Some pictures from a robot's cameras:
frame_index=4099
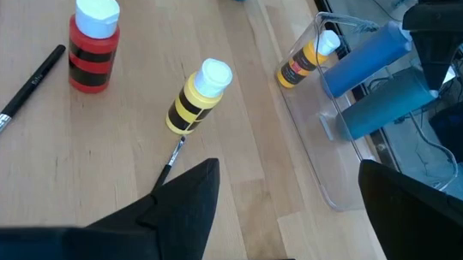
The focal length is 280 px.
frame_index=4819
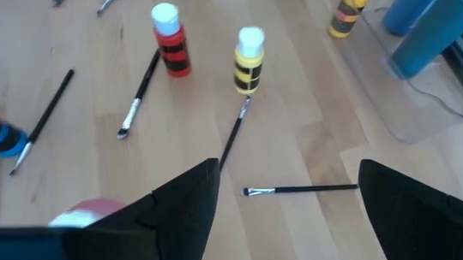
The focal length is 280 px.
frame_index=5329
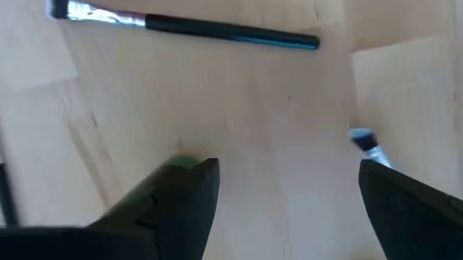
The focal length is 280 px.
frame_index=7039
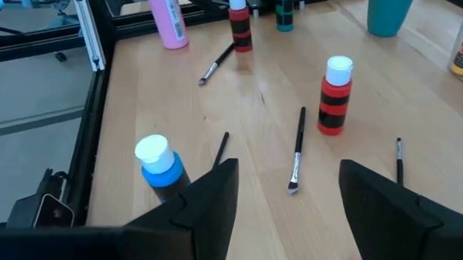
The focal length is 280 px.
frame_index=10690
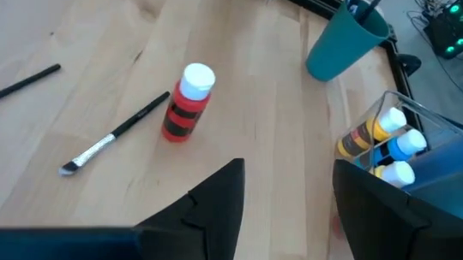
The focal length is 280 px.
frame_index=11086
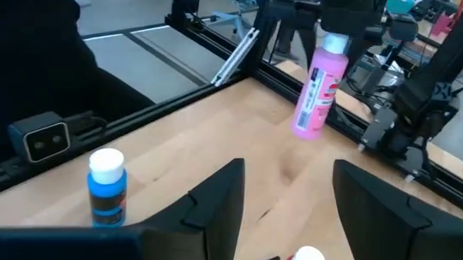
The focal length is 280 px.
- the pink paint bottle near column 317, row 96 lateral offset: 2.3 in to the right
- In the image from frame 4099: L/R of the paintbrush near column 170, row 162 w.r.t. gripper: left
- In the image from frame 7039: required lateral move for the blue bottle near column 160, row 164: left
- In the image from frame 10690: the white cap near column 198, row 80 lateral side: left
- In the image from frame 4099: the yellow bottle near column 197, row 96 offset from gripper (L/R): 2.7 in to the left
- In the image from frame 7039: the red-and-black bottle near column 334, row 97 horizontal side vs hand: right
